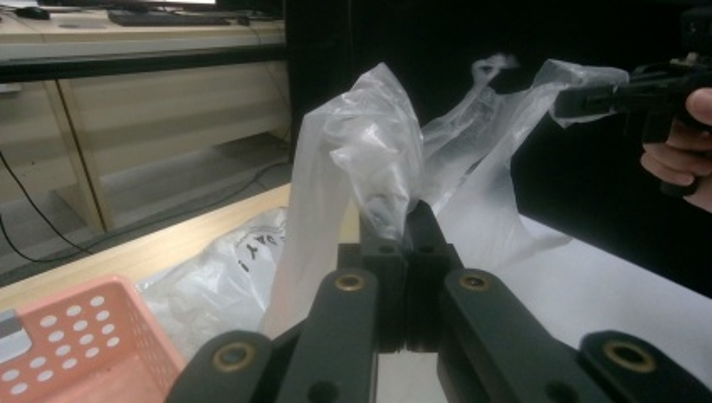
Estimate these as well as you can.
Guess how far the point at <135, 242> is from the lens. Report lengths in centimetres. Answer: approximately 46.8 centimetres
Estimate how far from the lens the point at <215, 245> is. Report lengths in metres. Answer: approximately 0.344 metres
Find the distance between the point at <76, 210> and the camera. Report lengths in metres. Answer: approximately 1.494 metres
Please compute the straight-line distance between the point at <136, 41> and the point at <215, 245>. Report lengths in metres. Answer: approximately 1.261 metres
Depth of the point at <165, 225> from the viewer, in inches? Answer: approximately 59.9 inches
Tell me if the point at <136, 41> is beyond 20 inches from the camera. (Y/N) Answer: Y
